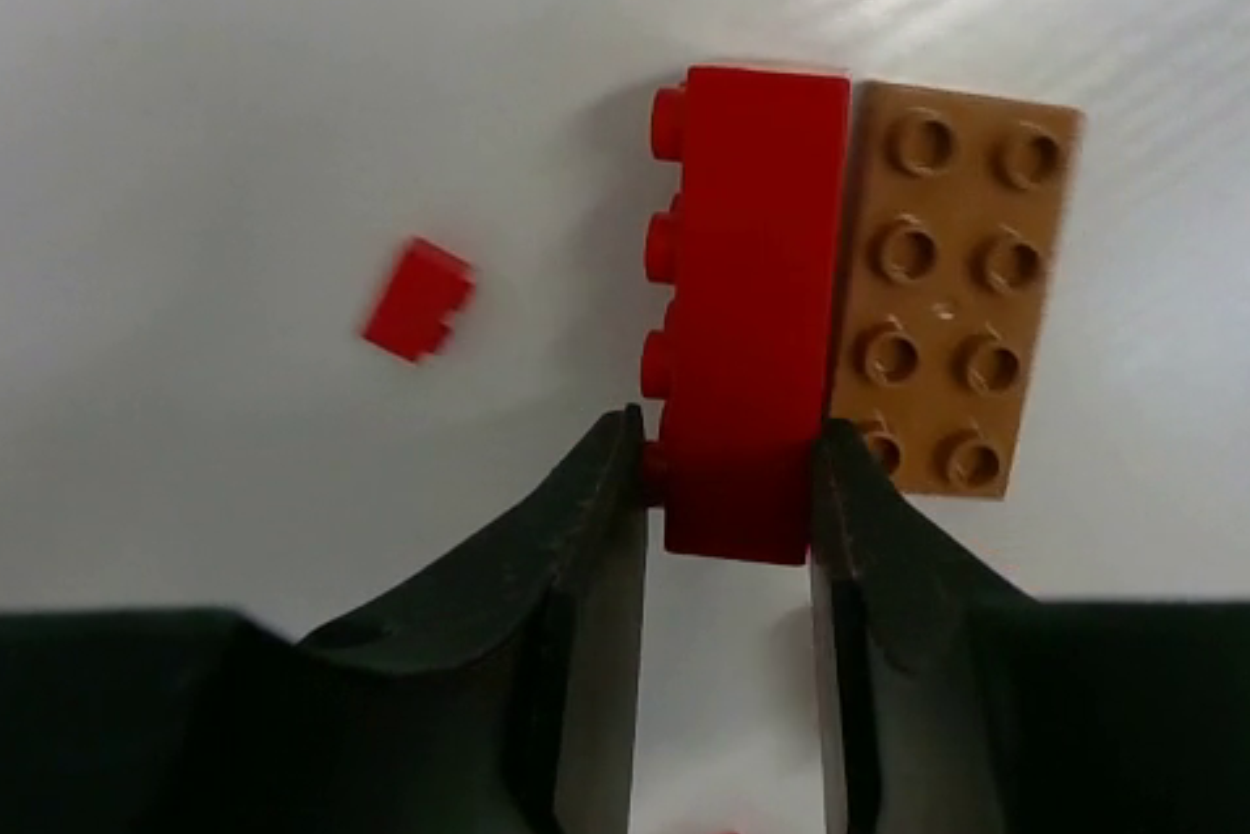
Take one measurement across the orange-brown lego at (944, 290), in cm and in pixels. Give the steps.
Physical size ≈ 6.2 cm
Opposite edges: (917, 491), (971, 95)
Apparent size = √((971 - 917)² + (491 - 95)²) = 400 px
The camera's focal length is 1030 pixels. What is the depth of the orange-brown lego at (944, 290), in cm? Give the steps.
Distance = focal length · physical size / apparent size = 1030 · 6.2 / 400 = 16.0 cm
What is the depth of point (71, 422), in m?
0.156
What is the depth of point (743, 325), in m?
0.130
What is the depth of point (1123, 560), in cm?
18.2
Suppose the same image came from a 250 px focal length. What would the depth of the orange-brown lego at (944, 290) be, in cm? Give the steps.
Distance = focal length · physical size / apparent size = 250 · 6.2 / 400 = 3.9 cm
